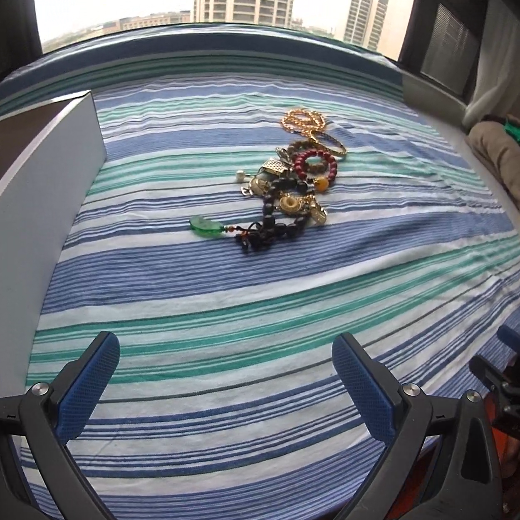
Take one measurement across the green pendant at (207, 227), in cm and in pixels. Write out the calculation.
Real span ≈ 3.2 cm
Endpoints: (189, 222), (221, 232)
Span in pixels = √((221 - 189)² + (232 - 222)²) = 34 px
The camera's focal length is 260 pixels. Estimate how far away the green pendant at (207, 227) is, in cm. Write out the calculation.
Distance from the camera = focal length · real span / span in pixels = 260 · 3.2 / 34 = 24.5 cm
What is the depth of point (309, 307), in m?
0.200
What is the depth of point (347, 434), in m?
0.143
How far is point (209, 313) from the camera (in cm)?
19.5
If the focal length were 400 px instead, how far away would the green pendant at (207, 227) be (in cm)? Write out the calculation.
Distance from the camera = focal length · real span / span in pixels = 400 · 3.2 / 34 = 37.6 cm
